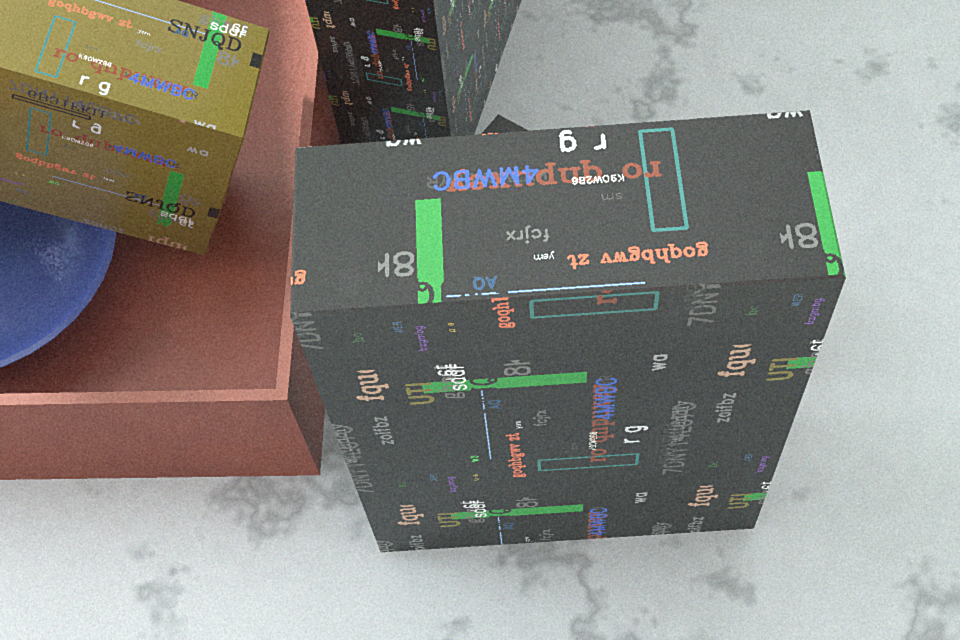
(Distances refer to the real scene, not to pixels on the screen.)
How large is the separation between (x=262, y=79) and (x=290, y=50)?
0.074ft

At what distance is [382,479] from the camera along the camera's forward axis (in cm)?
46.6

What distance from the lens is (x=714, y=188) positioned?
14.62 inches

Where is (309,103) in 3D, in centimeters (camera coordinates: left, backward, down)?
(7.3, -55.7, -9.3)

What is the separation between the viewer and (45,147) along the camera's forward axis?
533mm

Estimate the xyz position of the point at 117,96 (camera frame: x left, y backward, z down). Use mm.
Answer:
(141, -505, -87)

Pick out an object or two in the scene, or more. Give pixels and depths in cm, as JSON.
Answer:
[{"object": "box", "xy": [564, 323], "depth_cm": 37.1}]

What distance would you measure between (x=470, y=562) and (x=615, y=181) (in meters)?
0.214

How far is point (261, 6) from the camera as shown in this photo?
0.683m

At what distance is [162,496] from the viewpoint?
553mm

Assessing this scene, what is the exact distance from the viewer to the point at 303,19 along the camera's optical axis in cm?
67.6

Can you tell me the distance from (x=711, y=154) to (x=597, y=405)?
0.302 feet

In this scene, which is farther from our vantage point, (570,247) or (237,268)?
(237,268)

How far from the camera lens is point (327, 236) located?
371mm

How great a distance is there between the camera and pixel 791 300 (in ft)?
1.198

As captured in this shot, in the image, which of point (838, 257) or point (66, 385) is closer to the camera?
point (838, 257)

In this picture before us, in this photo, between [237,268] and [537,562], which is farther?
[237,268]

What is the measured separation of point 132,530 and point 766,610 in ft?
0.867
